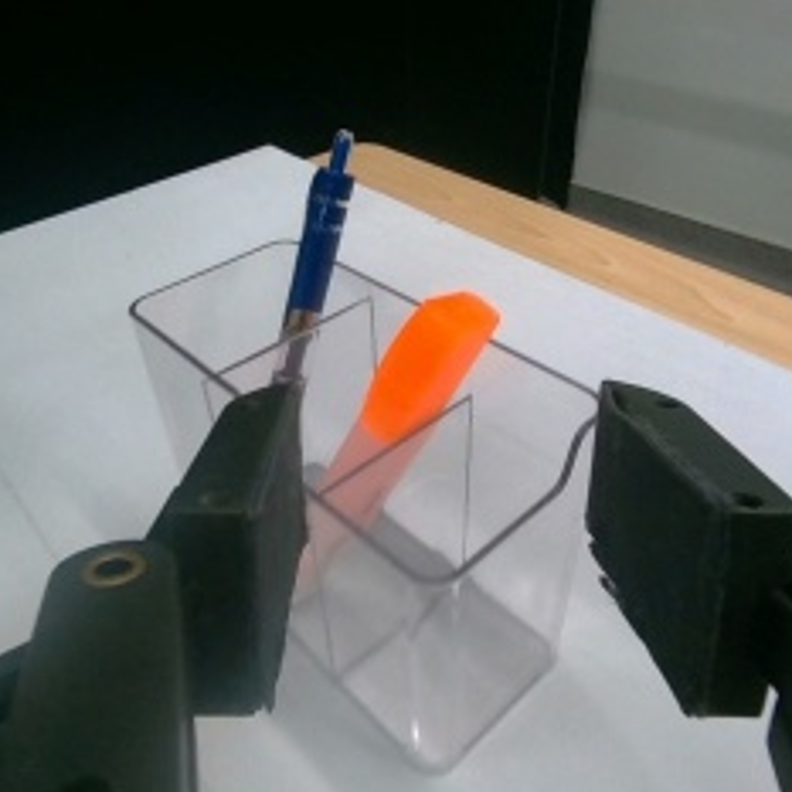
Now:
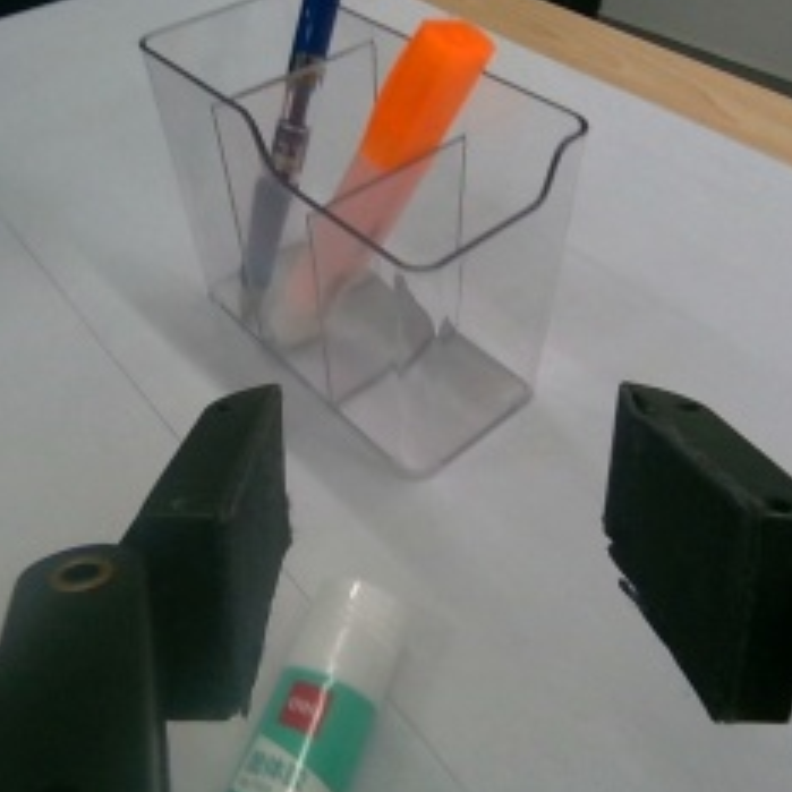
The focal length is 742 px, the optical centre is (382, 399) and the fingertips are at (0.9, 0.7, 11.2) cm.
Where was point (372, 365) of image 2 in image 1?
[379, 625]
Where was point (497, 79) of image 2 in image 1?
[504, 349]
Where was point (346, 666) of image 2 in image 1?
out of view
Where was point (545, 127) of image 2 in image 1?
[559, 400]
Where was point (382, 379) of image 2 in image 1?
[391, 641]
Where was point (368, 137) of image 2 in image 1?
[370, 408]
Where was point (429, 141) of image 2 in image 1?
[434, 409]
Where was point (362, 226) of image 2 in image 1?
[357, 508]
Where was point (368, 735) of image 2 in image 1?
out of view
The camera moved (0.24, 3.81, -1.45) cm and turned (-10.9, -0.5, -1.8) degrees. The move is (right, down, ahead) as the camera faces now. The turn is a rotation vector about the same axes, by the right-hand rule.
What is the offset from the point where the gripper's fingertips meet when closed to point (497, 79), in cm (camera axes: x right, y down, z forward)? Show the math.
Same point in image 1: (504, 349)
Lens distortion: small
With the camera's turn undone = (504, 349) rotated by (10.9, 0.5, 1.8) degrees = (518, 208)
Parallax in y = 208 - 79 = 129 px
Pixels from centre = 208 - 399 = -191 px
Depth = (focal length * move down - pixels from centre * move ahead) / parallax = (742 * 3.81 - (-191) * (-1.45)) / 129 = (2827.02 - 276.95) / 129 = 2550.07 / 129 = 19.8 cm
Right of the camera = (x - centre x) * depth / focal length = (497 - 382) * 19.8 / 742 = 3.1 cm
Down from the camera = (y - centre y) * depth / focal length = (79 - 399) * 19.8 / 742 = -8.5 cm
Offset = (right, down, depth) - fingertips = (3.1, -8.5, 19.8) - (0.9, 0.7, 11.2) = (2.2, -9.2, 8.6) cm
Would the fingertips close on that exact spot? no
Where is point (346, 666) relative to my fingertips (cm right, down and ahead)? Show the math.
Same point in image 1: out of view, so can't triangulate
Depth: about 17.3 cm
Right of the camera = (x - centre x) * depth / focal length = (346 - 382) * 17.3 / 742 = -0.8 cm
Down from the camera = (y - centre y) * depth / focal length = (666 - 399) * 17.3 / 742 = 6.2 cm
Offset = (right, down, depth) - fingertips = (-0.8, 6.2, 17.3) - (0.9, 0.7, 11.2) = (-1.7, 5.5, 6.1) cm
Would the fingertips close on that exact spot? no
